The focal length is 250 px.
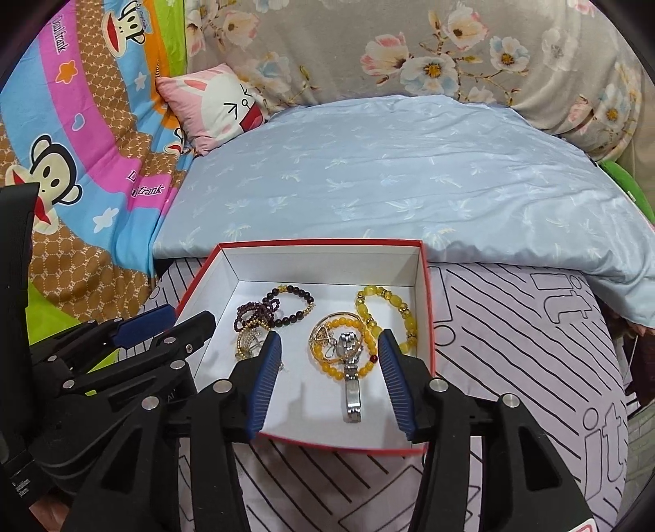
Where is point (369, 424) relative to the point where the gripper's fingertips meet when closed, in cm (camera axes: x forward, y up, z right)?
(5.1, -8.5, 3.2)

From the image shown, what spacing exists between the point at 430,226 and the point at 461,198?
89mm

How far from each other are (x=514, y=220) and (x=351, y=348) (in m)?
0.277

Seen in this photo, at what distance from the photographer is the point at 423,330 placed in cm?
19.3

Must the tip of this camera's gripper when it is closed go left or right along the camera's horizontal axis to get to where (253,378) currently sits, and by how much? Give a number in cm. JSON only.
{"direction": "left", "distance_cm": 2.8}

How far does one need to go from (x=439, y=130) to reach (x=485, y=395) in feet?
2.056

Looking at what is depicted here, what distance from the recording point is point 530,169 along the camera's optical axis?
1.222 feet

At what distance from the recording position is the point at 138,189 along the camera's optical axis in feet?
1.429

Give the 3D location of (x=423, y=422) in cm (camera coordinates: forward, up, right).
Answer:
(6.4, -4.5, 2.9)

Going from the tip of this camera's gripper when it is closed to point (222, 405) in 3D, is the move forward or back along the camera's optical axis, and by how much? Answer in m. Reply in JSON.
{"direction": "back", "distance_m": 0.061}

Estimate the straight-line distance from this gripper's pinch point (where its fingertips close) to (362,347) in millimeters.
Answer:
107

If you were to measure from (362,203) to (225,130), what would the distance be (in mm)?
657

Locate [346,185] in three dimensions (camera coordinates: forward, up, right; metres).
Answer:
(0.376, 0.139, 0.027)

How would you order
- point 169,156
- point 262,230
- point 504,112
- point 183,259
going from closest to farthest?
point 262,230, point 183,259, point 169,156, point 504,112

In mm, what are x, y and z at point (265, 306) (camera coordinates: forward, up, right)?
(260, -33, -66)

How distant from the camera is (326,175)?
0.410 m

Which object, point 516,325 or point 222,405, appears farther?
point 516,325

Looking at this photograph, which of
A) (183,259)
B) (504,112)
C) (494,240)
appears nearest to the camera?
(494,240)

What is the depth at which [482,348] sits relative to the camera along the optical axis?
0.665ft

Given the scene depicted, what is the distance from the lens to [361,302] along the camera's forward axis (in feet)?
0.855

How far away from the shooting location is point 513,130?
557mm

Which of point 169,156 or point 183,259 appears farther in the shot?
point 169,156

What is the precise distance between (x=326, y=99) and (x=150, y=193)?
0.744 metres

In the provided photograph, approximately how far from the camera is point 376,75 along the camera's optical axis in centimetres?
70.4

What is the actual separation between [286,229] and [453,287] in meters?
0.215

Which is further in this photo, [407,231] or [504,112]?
[504,112]

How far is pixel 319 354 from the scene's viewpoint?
230mm
